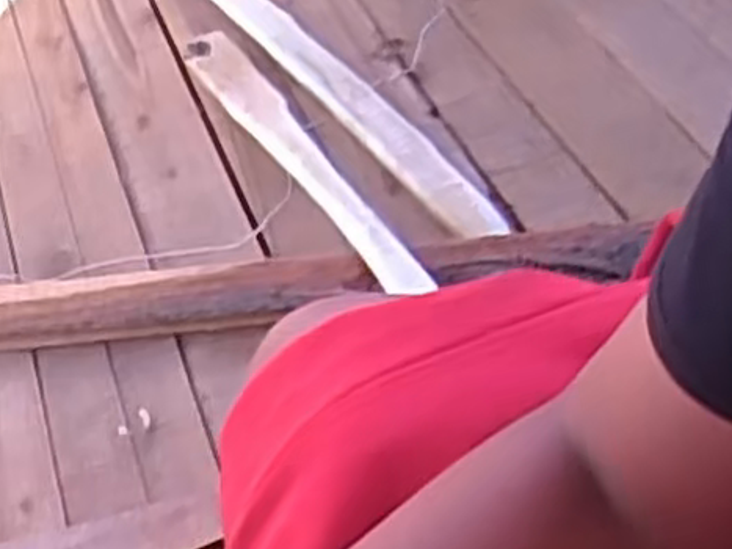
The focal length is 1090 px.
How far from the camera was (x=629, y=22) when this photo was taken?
3.361ft

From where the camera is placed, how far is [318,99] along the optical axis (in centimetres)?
94.9

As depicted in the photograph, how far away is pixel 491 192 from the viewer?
0.878 meters

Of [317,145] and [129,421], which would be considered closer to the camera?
[129,421]

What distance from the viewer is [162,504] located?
681 millimetres

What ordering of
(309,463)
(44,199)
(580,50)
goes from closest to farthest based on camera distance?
(309,463)
(44,199)
(580,50)

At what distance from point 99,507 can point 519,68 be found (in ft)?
1.781

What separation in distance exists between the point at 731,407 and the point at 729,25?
76.0cm

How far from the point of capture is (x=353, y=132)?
3.047 feet

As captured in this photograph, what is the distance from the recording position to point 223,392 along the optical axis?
75.5 cm

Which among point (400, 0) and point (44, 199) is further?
point (400, 0)

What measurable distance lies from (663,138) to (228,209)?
0.364 meters

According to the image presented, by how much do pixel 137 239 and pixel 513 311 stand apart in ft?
1.352

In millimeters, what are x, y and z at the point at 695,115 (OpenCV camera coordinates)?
(276, -134, 925)

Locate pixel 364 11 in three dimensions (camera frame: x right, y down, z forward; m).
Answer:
(-0.002, -0.257, 1.056)

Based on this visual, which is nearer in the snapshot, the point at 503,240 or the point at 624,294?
the point at 624,294

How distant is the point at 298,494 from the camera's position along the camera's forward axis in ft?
1.709

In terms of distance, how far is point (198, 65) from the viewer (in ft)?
3.255

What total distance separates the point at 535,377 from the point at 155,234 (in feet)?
1.460

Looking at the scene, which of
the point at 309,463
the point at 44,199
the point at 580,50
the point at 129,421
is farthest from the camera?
the point at 580,50

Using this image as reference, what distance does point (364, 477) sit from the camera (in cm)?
50.5

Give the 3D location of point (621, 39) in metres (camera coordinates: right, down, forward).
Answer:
(0.236, -0.217, 1.011)

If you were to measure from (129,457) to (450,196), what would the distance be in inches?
12.68
